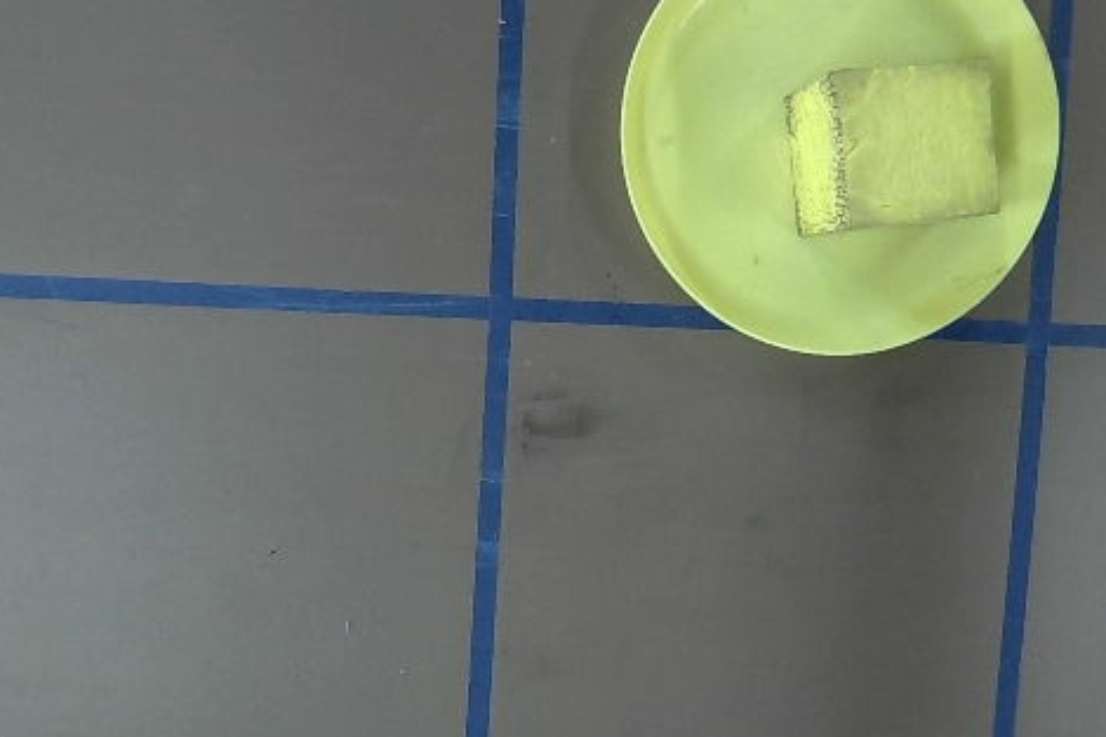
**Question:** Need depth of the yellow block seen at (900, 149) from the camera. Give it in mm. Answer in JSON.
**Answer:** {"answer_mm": 407}

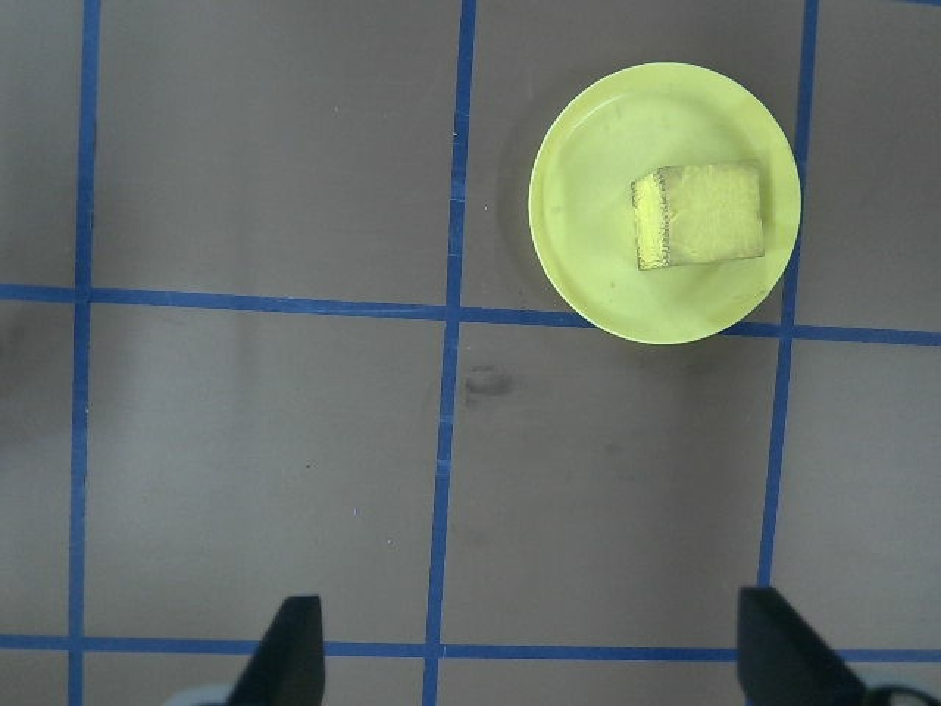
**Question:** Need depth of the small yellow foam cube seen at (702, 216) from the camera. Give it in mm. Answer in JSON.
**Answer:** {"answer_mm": 409}

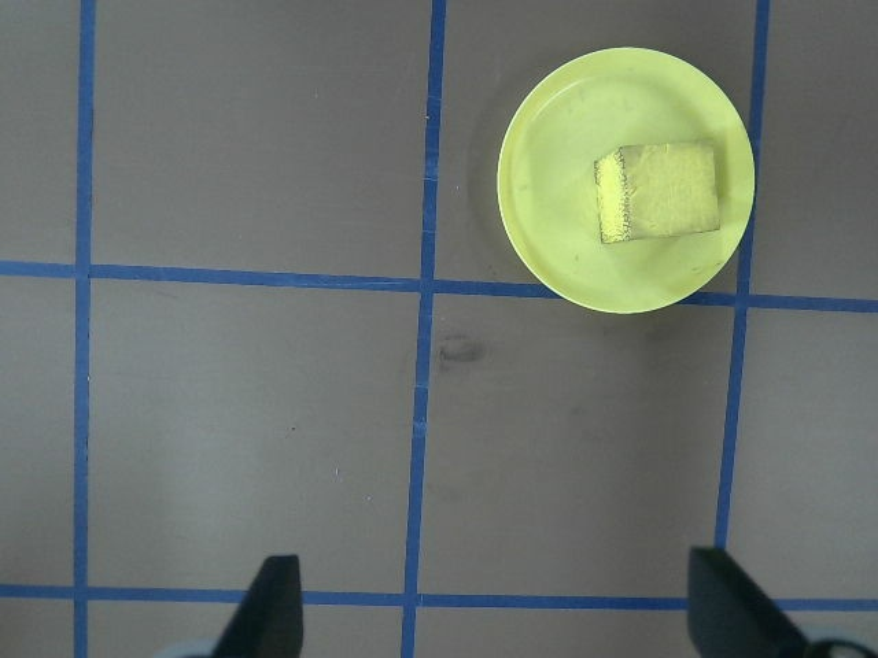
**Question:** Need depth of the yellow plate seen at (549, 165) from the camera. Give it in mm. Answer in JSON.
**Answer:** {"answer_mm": 459}

